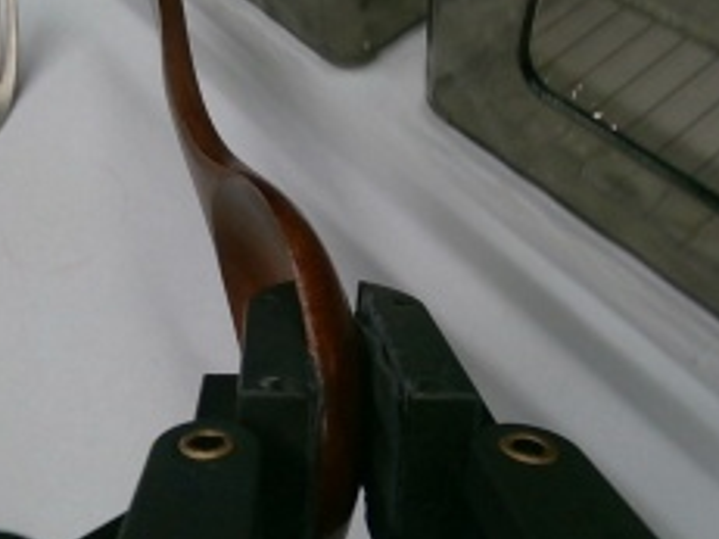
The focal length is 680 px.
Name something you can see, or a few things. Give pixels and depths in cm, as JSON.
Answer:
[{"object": "wooden spoon", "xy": [225, 176], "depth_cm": 11.2}]

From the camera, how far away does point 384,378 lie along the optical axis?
0.08 metres

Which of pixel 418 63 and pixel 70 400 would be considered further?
pixel 418 63

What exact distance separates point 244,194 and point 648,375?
0.332 ft

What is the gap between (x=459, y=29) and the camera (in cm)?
16.9

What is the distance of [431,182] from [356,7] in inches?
2.14

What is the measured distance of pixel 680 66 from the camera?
20.3cm

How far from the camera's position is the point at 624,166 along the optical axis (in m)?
0.16

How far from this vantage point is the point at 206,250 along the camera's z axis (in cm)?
17.9

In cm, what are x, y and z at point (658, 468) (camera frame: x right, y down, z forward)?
(6.0, 4.1, 14.7)

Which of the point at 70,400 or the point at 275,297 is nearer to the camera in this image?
the point at 275,297

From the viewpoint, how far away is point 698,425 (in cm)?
15.1

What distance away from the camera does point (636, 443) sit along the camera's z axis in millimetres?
149

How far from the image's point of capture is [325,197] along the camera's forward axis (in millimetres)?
186

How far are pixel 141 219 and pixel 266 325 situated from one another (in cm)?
11.3

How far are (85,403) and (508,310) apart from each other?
0.342 feet

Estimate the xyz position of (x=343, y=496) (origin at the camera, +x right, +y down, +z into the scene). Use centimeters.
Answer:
(-0.2, 2.7, 8.0)
